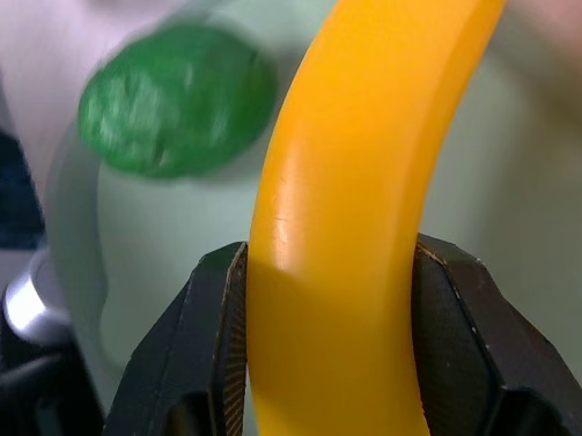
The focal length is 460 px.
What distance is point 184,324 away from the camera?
0.066 m

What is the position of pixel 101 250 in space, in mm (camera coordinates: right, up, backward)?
(-84, -14, -201)

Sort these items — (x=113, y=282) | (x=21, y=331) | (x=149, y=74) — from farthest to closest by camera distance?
(x=21, y=331) → (x=113, y=282) → (x=149, y=74)

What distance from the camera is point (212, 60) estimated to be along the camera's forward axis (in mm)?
142

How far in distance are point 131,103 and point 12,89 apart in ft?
0.501

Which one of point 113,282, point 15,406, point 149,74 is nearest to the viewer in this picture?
point 149,74

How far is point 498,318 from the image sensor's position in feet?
0.213

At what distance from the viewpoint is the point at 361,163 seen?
8.1cm

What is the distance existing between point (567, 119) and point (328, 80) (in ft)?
0.307

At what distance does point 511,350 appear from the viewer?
61 millimetres

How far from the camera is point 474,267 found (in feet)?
0.245

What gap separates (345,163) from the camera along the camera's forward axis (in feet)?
0.266

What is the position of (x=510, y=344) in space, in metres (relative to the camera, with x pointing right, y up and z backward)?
(0.030, -0.017, -0.062)

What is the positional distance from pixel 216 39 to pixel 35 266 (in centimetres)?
29.5

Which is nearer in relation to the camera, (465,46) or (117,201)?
(465,46)

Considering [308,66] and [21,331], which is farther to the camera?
[21,331]

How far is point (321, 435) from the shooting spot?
0.078 metres

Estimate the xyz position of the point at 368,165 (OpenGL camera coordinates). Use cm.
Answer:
(1.4, 0.9, -8.1)

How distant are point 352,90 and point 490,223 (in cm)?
8.2

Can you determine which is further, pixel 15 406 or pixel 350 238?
pixel 15 406

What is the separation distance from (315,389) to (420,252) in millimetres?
30

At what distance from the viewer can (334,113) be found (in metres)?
0.083
